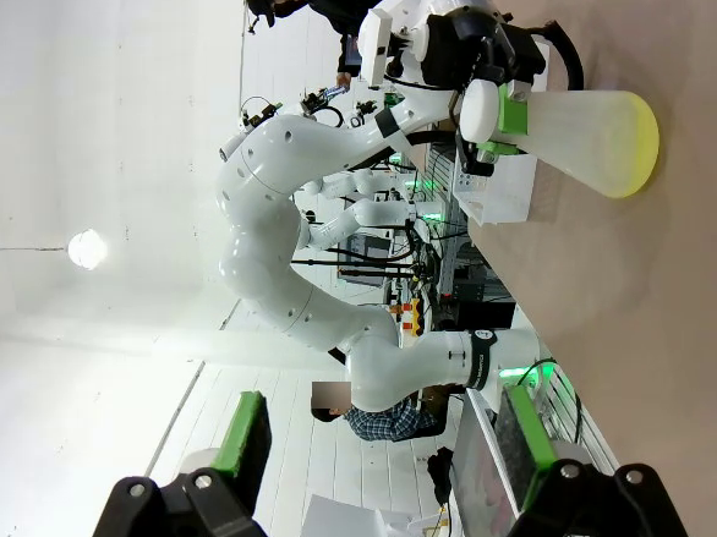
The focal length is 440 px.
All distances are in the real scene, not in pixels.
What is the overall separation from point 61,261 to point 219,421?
3.055 m

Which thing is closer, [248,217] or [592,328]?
[592,328]

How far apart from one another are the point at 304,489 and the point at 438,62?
106.06 inches

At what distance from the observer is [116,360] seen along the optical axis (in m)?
3.487

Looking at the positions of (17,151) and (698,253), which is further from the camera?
(17,151)

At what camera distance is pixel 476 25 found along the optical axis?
36.2cm

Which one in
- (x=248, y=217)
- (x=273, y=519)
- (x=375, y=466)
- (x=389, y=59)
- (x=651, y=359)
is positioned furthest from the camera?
(x=375, y=466)

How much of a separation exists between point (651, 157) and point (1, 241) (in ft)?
17.667

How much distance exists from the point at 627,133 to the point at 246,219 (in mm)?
509

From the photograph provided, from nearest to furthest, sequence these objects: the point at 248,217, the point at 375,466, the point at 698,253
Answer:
the point at 698,253 → the point at 248,217 → the point at 375,466

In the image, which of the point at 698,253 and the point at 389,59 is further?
the point at 389,59

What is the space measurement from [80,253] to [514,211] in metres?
3.510

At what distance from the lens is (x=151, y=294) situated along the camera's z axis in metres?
4.688

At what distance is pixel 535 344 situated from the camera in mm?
832

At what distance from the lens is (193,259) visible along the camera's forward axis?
4.669 meters

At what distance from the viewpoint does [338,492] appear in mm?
2534

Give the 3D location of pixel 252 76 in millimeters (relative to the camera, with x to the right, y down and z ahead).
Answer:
(-1055, -1908, 4037)

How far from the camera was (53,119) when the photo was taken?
3957mm

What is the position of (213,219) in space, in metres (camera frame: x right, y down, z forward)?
(-1.560, -0.530, 4.576)

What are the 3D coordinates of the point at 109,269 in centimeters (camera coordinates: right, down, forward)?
(-284.0, 0.0, 450.6)

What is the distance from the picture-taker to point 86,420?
2729 mm

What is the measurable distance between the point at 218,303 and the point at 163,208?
120.5cm

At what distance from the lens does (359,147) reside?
0.593 m
